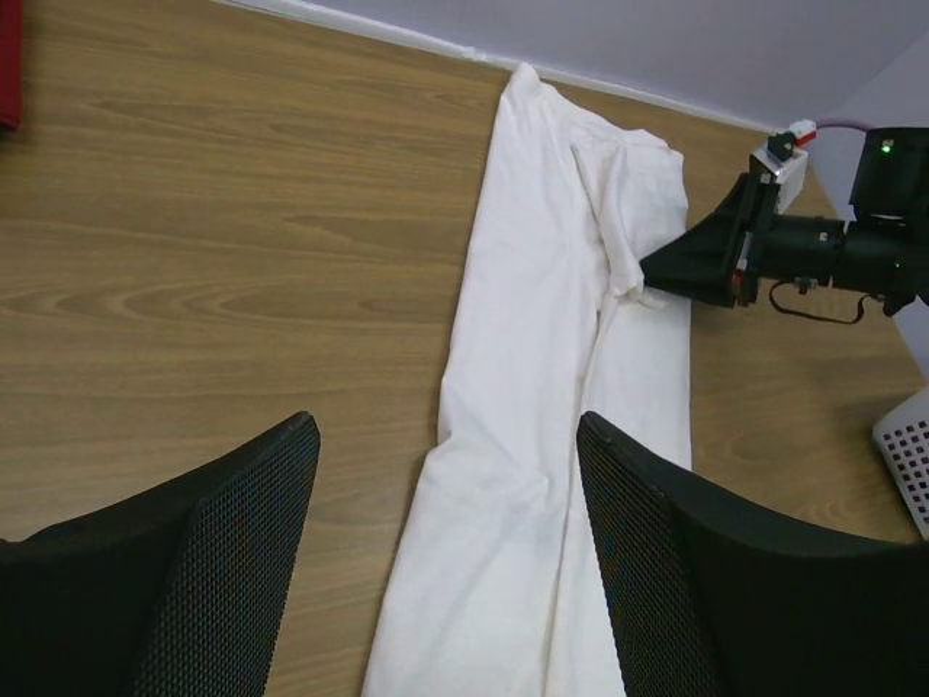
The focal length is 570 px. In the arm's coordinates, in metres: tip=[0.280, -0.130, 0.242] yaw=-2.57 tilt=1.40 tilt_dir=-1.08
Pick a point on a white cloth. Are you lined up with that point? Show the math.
White cloth: at (495, 610)
Going straight down, the gripper lands at: (309, 562)
Gap right in the image ≈ 0.121 m
Gap up in the image ≈ -0.022 m
Image right, in the arm's axes = (cos(yaw), sin(yaw)) = (cos(-2.57), sin(-2.57)) = (-0.841, -0.541)
Image up, in the arm's axes = (-sin(yaw), cos(yaw)) = (0.541, -0.841)
Move = gap right × image right + gap up × image up = 0.121 × (-0.841, -0.541) + (-0.022) × (0.541, -0.841) = (-0.114, -0.047) m
Goal = tip + move = (0.280, -0.130) + (-0.114, -0.047) = (0.166, -0.177) m
Length of the move = √((-0.114)² + (-0.047)²) = 0.123 m
Lined up (within 0.02 m)? 0.123 ≥ 0.02, so no
